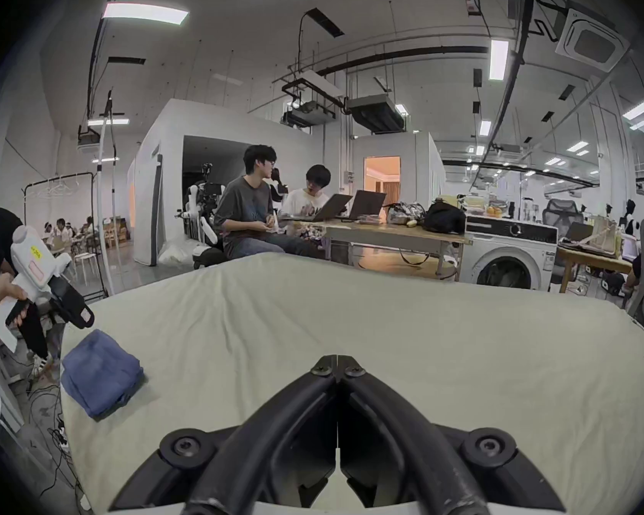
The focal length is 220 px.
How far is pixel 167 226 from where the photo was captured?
3230 mm

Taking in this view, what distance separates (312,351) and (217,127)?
4.884m

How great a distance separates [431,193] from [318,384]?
658.5 cm

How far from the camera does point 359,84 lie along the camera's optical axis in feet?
16.560

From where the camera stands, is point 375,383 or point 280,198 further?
point 280,198

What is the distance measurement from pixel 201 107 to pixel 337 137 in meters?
3.794

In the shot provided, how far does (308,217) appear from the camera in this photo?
1311 millimetres

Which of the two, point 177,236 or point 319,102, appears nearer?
point 177,236

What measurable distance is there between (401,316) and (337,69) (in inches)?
184.91

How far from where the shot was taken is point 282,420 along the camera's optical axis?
0.059m

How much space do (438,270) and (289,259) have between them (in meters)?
0.874

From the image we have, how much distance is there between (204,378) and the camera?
0.307 m

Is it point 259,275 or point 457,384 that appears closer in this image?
point 457,384

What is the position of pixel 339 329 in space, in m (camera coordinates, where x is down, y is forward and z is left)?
(0.165, 0.482, -0.039)

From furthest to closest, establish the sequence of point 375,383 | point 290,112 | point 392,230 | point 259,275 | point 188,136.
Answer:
point 290,112 > point 188,136 > point 392,230 > point 259,275 > point 375,383

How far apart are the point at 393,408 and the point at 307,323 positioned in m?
0.465

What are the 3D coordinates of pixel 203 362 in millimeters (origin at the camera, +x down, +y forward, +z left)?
(196, 345, 229)

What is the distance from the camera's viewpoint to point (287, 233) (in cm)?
170.4

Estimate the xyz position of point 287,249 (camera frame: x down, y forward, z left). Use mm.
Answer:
(-62, 1668, 269)

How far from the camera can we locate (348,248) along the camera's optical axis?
1.642 metres

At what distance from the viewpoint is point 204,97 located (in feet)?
12.946

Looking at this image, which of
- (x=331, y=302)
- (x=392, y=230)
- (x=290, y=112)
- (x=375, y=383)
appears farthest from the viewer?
(x=290, y=112)

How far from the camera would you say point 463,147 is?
5.932m
